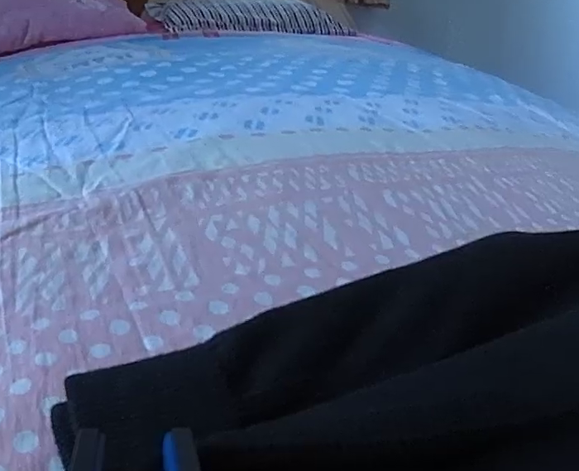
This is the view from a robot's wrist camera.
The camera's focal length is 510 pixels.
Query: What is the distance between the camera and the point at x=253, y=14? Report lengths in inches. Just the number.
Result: 62.2
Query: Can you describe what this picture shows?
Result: A piece of black clothing or fabric lies on a bed with a pink, white and blue patterned sheet, with pillows at the far end.
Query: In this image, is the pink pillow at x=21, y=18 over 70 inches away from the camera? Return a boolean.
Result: False
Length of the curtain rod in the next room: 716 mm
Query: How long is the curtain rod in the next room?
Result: The curtain rod in the next room is 716 mm long.
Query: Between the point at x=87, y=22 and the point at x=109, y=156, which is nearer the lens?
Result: point at x=109, y=156
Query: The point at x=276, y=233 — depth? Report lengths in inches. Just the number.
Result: 12.9
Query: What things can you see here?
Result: I can see a black garment or cloth, a patterned bed sheet, pillows and a plain wall.
